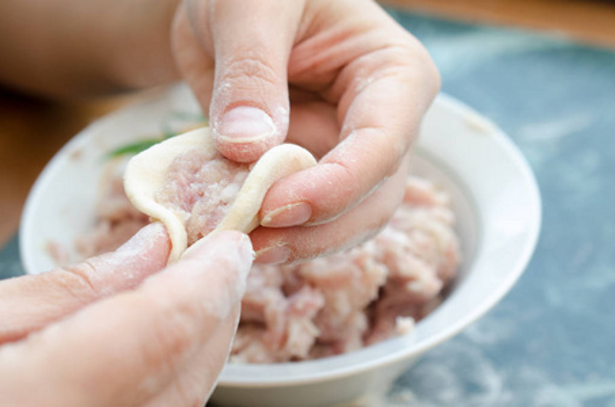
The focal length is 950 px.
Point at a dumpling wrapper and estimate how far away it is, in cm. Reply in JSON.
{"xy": [243, 202], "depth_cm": 25.2}
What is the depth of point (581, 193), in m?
0.449
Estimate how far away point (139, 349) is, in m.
0.215
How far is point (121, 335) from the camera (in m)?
0.214
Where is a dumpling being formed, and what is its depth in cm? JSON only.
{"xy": [205, 186], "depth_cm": 27.1}
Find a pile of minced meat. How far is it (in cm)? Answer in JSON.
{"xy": [322, 284], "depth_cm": 33.7}
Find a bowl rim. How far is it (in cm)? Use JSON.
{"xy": [353, 358], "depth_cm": 30.8}
